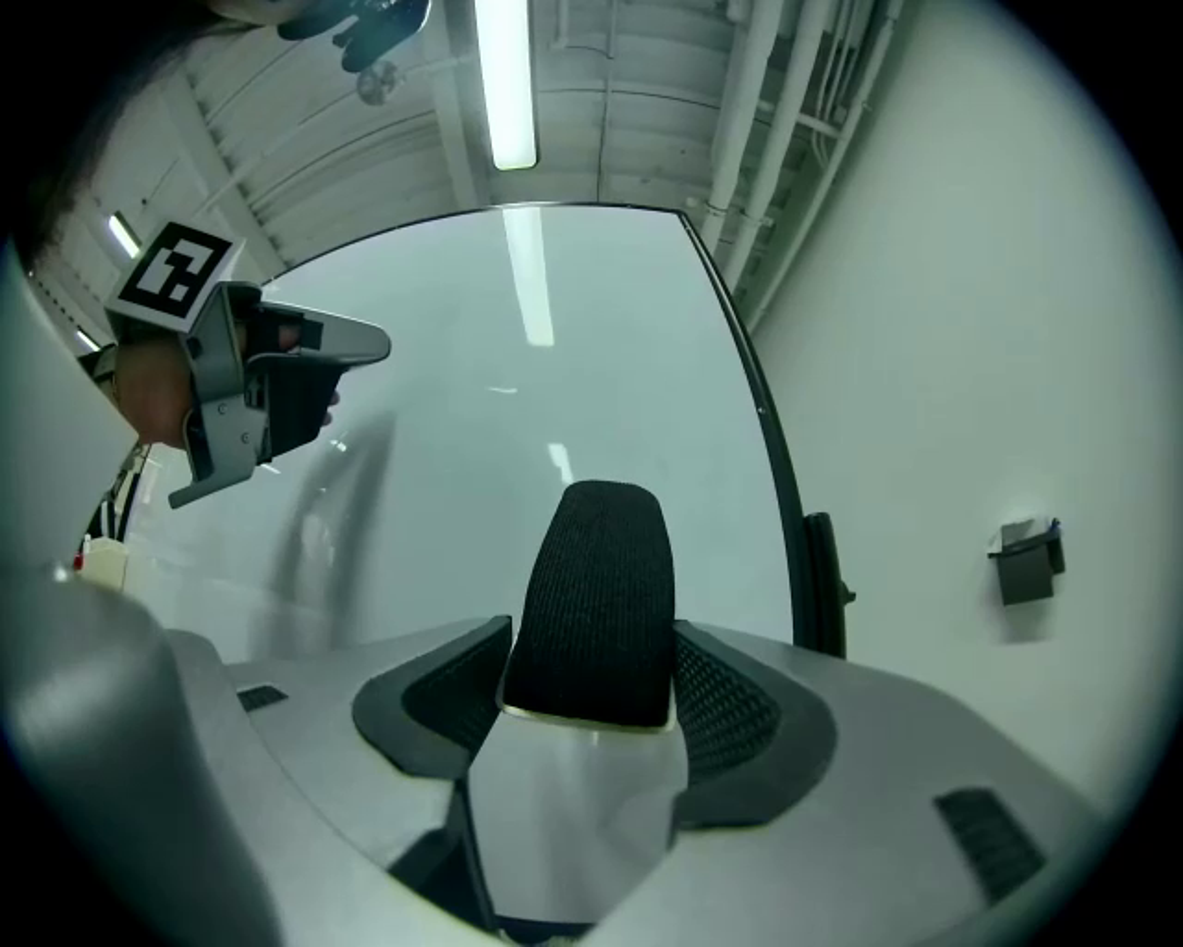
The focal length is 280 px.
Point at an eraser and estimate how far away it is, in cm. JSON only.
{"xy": [596, 596], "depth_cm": 9.2}
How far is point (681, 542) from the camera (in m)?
0.169
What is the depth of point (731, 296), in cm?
27.8
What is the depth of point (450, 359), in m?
0.233
